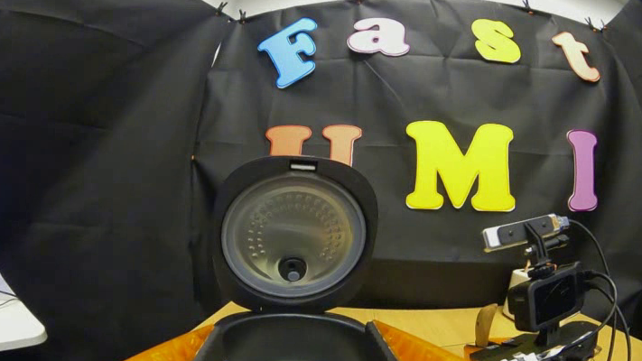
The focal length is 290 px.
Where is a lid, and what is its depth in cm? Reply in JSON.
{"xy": [293, 234], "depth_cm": 40.6}
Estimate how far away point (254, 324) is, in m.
0.38
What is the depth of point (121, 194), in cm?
81.8
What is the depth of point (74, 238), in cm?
69.0
